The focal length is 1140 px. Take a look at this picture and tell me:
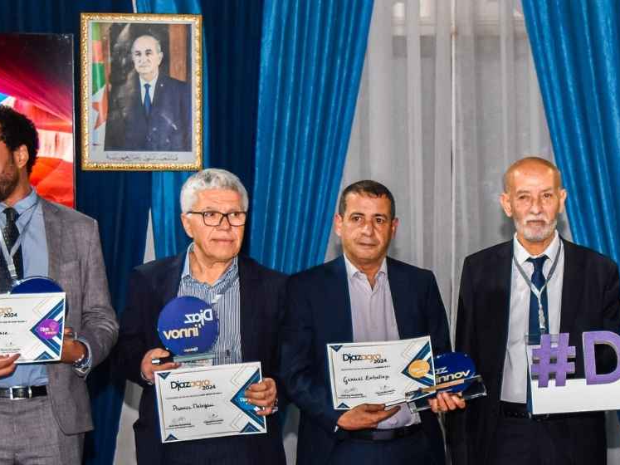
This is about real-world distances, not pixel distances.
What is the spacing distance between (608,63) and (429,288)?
5.32 ft

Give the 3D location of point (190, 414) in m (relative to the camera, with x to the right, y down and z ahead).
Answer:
(-0.32, 0.51, 3.27)

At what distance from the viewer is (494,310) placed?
10.8ft

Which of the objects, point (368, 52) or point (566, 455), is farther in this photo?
point (368, 52)

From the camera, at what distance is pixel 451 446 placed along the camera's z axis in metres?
3.53

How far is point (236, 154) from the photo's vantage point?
476 cm

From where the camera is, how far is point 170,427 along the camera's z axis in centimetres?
328

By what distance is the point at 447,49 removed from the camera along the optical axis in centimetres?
473

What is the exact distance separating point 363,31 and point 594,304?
189 cm

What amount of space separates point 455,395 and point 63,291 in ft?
3.77

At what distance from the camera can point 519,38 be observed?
473 centimetres

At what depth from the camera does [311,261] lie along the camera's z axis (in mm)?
4726

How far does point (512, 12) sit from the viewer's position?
4.70 meters

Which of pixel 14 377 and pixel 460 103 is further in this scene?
pixel 460 103

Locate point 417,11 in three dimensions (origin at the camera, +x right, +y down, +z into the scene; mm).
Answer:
(447, -921, 4746)

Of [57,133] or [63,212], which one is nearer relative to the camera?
[63,212]

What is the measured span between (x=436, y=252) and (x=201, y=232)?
5.24ft

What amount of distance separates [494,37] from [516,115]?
13.4 inches

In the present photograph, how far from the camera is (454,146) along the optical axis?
4.77 meters

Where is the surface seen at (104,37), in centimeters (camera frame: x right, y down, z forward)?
(-81, -78, 478)

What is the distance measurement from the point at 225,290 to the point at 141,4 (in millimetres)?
1851
